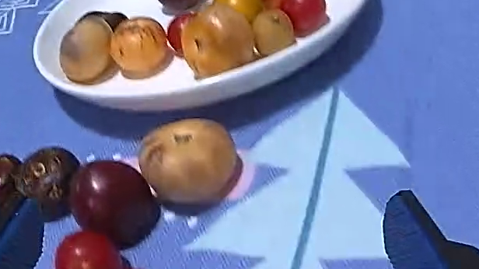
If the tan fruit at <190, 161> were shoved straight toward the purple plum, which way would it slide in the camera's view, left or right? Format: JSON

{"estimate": "left"}

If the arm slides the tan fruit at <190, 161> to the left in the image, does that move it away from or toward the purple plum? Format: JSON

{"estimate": "toward"}

